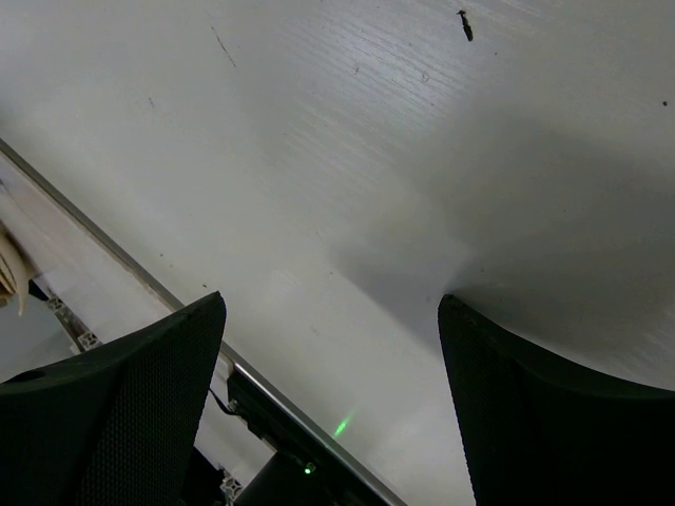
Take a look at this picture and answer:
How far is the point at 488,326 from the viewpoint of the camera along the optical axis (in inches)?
4.27

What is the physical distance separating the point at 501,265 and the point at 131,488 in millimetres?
110

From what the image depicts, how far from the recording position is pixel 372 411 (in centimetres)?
23.7

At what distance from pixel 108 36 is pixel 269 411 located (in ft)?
0.914

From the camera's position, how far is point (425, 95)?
0.109 meters

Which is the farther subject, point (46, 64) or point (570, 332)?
point (46, 64)

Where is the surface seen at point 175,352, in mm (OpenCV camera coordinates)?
(-45, 27, 107)

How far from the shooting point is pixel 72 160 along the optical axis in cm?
31.9

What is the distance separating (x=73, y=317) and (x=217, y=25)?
929mm

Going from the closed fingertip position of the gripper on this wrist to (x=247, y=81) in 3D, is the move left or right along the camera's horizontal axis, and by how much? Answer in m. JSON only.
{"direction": "left", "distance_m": 0.030}

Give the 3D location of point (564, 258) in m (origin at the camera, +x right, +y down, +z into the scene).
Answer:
(0.059, 0.002, 0.111)

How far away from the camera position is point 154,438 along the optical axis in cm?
9.6

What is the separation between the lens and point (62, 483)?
0.068 m

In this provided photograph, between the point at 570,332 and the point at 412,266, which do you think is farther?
the point at 412,266

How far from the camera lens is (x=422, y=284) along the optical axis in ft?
0.496

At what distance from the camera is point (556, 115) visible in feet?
0.304

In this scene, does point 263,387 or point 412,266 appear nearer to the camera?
point 412,266

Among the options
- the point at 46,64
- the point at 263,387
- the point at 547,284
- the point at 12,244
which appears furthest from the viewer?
the point at 12,244

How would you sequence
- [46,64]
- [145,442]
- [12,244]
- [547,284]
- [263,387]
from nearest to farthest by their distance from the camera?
1. [145,442]
2. [547,284]
3. [46,64]
4. [263,387]
5. [12,244]

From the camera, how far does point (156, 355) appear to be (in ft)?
0.318

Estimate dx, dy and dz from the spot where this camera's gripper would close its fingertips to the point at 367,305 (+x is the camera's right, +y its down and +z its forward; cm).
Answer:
(1.5, 0.5, 3.1)

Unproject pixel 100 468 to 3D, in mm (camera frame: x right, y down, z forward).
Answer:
(-46, 41, 76)

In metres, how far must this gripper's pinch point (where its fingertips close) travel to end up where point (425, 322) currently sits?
0.040

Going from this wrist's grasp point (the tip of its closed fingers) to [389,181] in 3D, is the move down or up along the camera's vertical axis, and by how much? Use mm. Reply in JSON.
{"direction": "up", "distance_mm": 41}

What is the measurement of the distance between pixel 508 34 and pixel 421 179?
46mm

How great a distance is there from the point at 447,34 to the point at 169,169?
6.95 inches

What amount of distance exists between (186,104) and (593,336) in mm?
179
